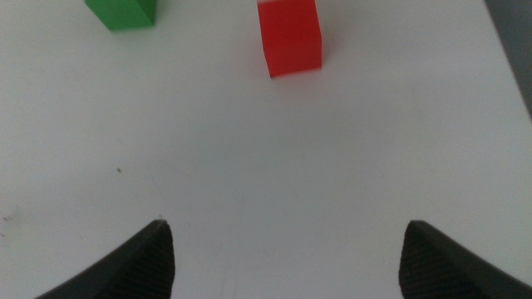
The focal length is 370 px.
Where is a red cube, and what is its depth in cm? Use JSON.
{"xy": [291, 31], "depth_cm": 31.6}
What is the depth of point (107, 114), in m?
0.377
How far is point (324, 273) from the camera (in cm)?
30.1
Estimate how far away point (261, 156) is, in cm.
34.1
